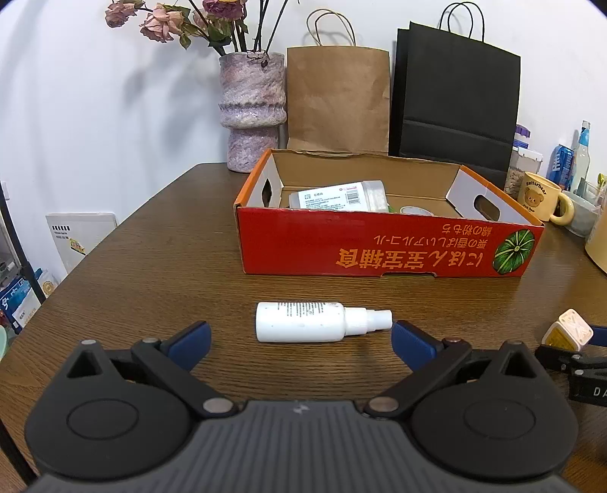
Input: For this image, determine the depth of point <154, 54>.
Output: Approx. 19.5 inches
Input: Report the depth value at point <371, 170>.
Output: Approx. 17.0 inches
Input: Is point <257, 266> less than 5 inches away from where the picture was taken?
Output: No
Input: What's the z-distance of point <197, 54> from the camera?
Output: Approx. 19.8 inches
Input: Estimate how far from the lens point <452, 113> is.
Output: Approx. 17.0 inches
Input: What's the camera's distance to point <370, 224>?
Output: Approx. 9.1 inches
